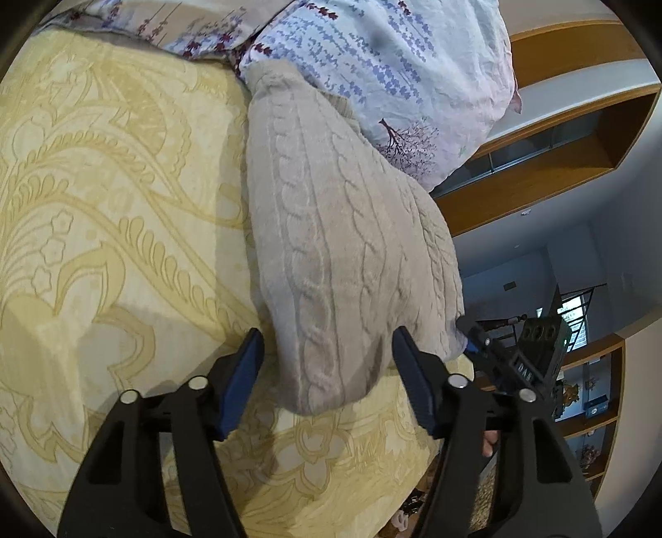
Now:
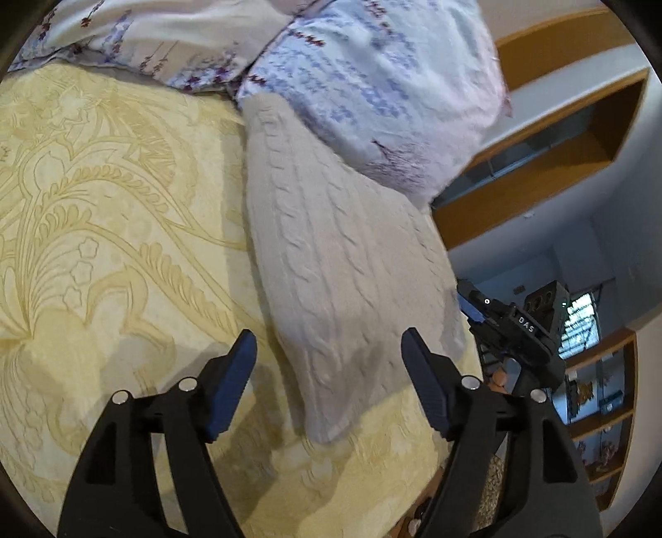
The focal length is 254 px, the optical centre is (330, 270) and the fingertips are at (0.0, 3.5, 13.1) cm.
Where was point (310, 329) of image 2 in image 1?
[306, 315]
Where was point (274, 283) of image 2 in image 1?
[271, 263]
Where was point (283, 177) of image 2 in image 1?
[287, 144]
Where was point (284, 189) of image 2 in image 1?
[287, 157]
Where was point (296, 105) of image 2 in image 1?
[303, 75]
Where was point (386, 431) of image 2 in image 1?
[381, 428]
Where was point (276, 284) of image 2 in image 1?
[272, 264]
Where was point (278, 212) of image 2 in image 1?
[280, 182]
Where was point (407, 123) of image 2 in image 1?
[417, 107]
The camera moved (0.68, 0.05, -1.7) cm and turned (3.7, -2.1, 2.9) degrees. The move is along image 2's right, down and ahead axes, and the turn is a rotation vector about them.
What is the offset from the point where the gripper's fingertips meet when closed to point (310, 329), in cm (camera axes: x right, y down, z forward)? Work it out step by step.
In image 1: (306, 315)
Lens distortion: small
Corrected for the turn = (306, 315) rotated by (-3.7, 2.1, -2.9) degrees = (318, 333)
Disparity in x = 318 - 310 = 8 px, too small to triangulate
Depth ≈ 12.2 cm
Right of the camera = (x - centre x) * depth / focal length = (310 - 330) * 12.2 / 254 = -1.0 cm
Down from the camera = (y - centre y) * depth / focal length = (329 - 270) * 12.2 / 254 = 2.8 cm
Offset = (right, down, depth) - fingertips = (-1.0, 2.8, 12.2) - (0.0, 3.5, 13.1) = (-1.0, -0.7, -0.9) cm
If I closed now, would that point be between the fingertips? yes
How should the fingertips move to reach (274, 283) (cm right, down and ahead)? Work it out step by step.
In image 1: (271, 263)
Lens distortion: small
Corrected for the turn = (271, 263) rotated by (-3.7, 2.1, -2.9) degrees = (281, 282)
Disparity in x = 281 - 274 = 7 px, too small to triangulate
Depth ≈ 12.9 cm
Right of the camera = (x - centre x) * depth / focal length = (274 - 330) * 12.9 / 254 = -2.8 cm
Down from the camera = (y - centre y) * depth / focal length = (283 - 270) * 12.9 / 254 = 0.7 cm
Offset = (right, down, depth) - fingertips = (-2.8, 0.7, 12.9) - (0.0, 3.5, 13.1) = (-2.8, -2.8, -0.2) cm
If I closed now, would that point be between the fingertips? no
